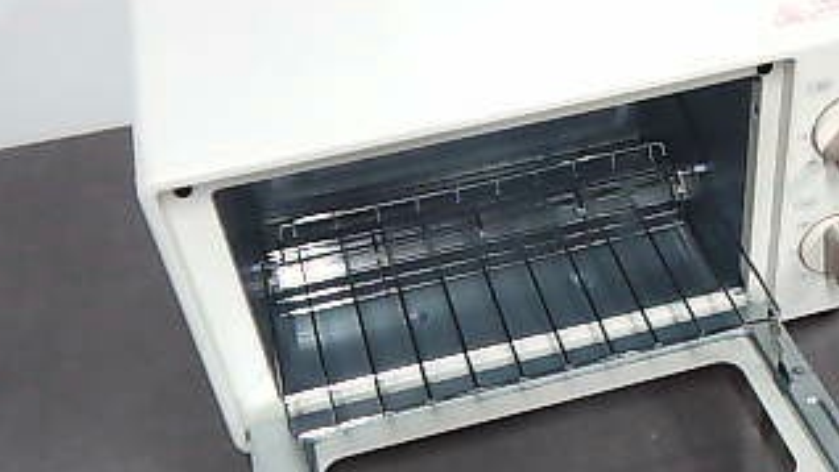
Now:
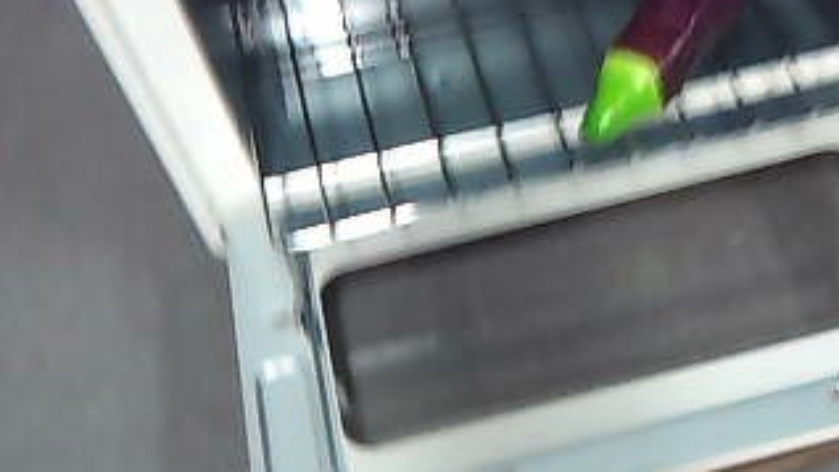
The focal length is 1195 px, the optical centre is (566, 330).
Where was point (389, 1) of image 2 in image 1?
[381, 255]
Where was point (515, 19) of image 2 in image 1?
[479, 269]
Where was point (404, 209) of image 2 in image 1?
[393, 411]
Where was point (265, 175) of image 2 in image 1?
[284, 385]
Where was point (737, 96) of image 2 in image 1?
[649, 324]
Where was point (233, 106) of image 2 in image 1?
[263, 334]
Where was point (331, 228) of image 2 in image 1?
[335, 427]
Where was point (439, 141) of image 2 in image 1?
[420, 358]
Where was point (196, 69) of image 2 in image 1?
[240, 307]
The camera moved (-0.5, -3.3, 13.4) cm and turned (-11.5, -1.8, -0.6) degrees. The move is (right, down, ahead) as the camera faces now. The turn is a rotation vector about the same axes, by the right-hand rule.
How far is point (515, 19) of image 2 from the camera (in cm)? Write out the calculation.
In image 1: (479, 269)
Lens distortion: small
With the camera's turn undone = (479, 269) rotated by (11.5, 1.8, 0.6) degrees = (517, 22)
Disparity in y = 22 - 19 = 3 px, too small to triangulate
Depth by eye: about 55.0 cm
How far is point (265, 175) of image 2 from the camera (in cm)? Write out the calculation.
In image 1: (284, 385)
Lens distortion: small
With the camera's turn undone = (284, 385) rotated by (11.5, 1.8, 0.6) degrees = (321, 141)
Disparity in x = 321 - 265 = 56 px
Pixels from centre = 321 - 566 = -245 px
Depth = (focal length * move right - pixels from centre * move ahead) / disparity = (1195 * (-0.5) - (-245) * 13.4) / 56 = (-597.5 - (-3283)) / 56 = 2685.5 / 56 = 48.0 cm
